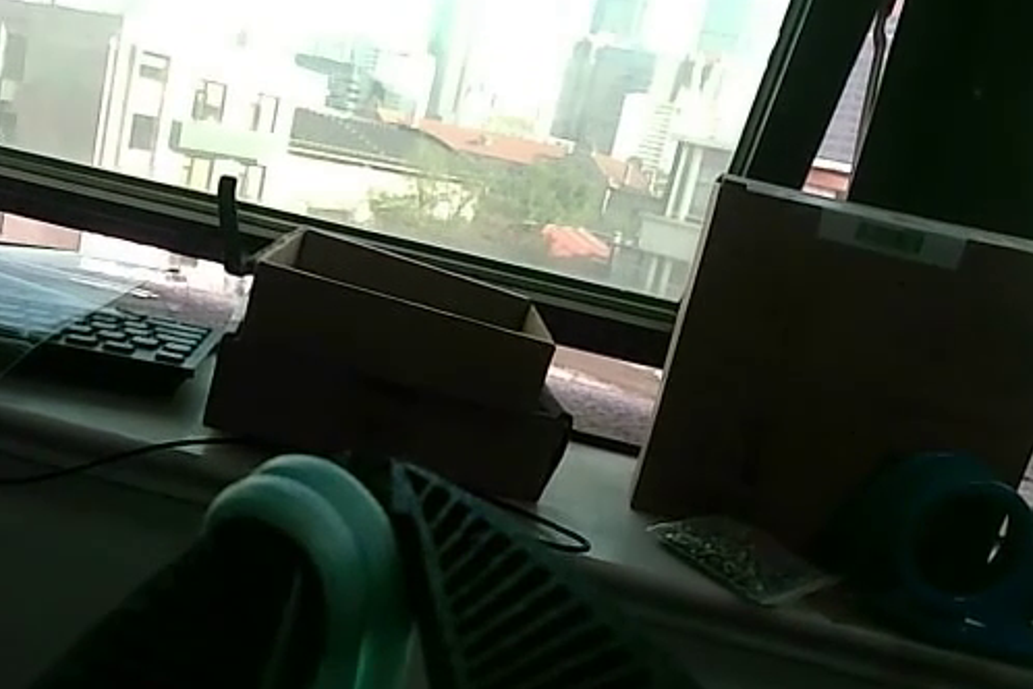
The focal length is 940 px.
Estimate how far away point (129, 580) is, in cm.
52.1
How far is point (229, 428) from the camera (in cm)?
51.0
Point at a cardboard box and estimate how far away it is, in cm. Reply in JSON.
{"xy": [853, 337], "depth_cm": 52.5}
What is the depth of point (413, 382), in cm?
50.2
